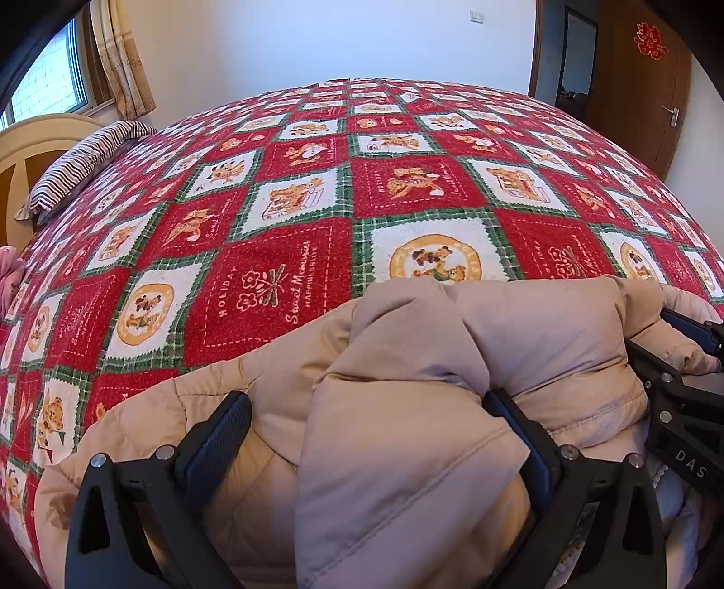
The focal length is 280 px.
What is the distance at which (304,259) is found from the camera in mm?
154

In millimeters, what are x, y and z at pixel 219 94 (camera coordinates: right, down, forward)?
(-886, -1324, 1129)

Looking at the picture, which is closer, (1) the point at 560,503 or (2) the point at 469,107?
(1) the point at 560,503

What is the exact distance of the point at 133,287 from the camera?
15.7 cm

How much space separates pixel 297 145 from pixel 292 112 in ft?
0.686

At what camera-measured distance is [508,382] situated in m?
0.094

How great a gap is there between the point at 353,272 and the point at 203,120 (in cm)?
80.5

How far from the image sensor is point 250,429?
0.094 m

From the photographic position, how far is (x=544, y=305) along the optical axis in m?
0.092

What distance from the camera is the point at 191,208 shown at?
0.698ft

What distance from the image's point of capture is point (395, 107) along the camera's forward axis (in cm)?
37.1

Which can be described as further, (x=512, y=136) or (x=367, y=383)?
(x=512, y=136)

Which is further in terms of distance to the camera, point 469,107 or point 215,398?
point 469,107

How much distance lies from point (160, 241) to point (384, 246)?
191 mm

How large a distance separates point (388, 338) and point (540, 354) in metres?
0.060

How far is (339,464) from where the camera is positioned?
6.3 cm

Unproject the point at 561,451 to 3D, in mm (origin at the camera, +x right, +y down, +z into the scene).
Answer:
(58, 41, 59)

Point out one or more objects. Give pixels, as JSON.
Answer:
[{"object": "wooden headboard", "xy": [27, 141]}, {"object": "striped pillow", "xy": [86, 163]}, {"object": "brown door", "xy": [643, 91]}]
